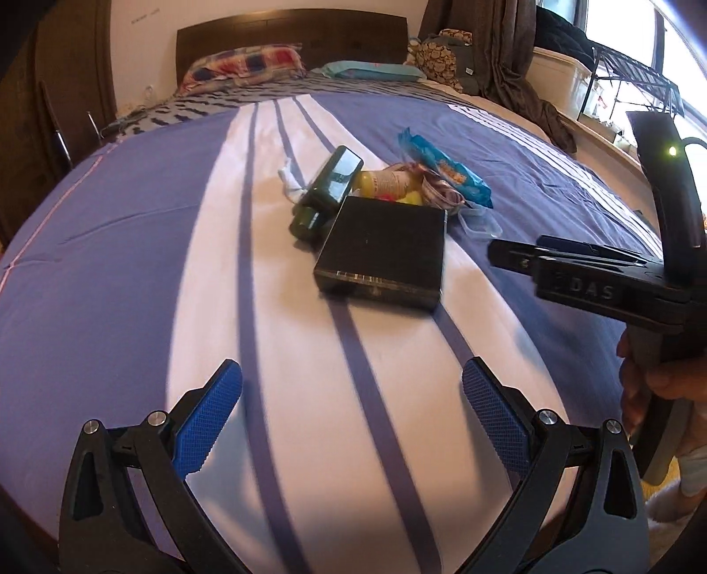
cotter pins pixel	Not in frame.
further back: the point at 529,416 or the bedspread at 131,266	The bedspread at 131,266.
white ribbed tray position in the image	No white ribbed tray visible.
